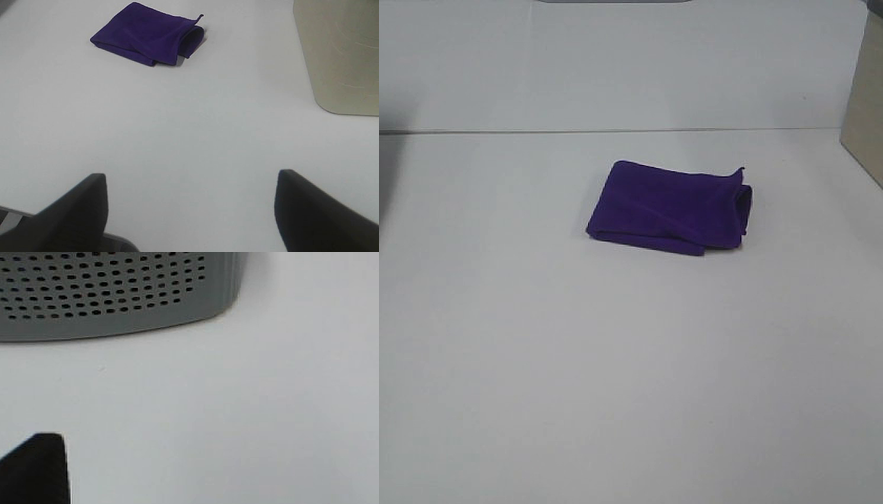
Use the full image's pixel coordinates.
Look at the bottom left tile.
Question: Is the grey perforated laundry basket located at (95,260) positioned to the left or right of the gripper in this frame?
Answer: Left

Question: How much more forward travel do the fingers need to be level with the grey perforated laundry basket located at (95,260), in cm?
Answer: 27.9 cm

